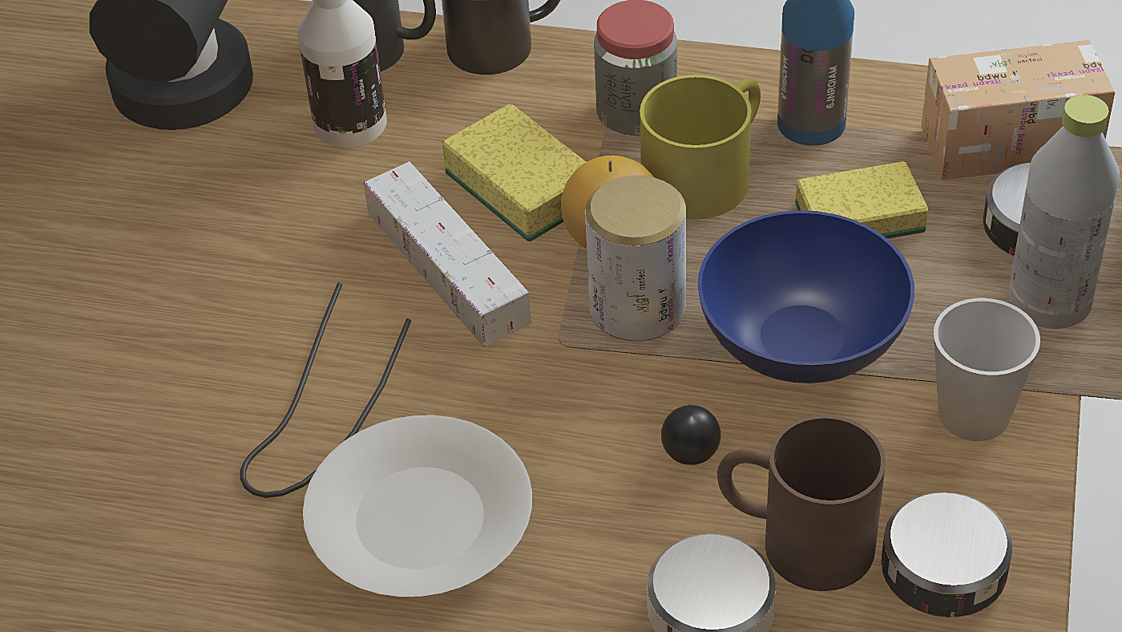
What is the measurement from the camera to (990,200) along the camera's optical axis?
1577 mm

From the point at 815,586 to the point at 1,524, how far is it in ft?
1.893

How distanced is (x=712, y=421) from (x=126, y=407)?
1.443 feet

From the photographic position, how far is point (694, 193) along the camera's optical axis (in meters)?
1.602

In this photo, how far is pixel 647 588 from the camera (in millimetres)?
1341

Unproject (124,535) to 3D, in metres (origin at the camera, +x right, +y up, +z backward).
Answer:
(-0.309, -0.155, -1.428)

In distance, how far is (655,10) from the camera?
165.2 cm

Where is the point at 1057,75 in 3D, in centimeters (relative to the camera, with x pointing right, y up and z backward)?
(39.6, 19.1, -161.1)

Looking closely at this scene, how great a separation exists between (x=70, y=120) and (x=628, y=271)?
22.02 inches

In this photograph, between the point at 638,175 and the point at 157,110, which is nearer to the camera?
the point at 638,175

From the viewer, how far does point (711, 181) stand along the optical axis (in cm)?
159.5

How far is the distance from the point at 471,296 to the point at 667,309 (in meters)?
0.148

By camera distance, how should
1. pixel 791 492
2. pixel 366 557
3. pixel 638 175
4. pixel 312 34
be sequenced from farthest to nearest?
pixel 312 34 → pixel 638 175 → pixel 366 557 → pixel 791 492

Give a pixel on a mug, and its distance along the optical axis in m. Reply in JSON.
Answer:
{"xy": [700, 122], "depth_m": 1.659}

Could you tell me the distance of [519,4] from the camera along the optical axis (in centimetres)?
172.5

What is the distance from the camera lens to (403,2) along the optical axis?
3.046 metres

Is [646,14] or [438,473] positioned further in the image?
[646,14]

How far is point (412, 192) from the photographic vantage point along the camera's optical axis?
1608 millimetres

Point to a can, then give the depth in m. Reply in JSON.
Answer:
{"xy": [711, 586], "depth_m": 1.333}
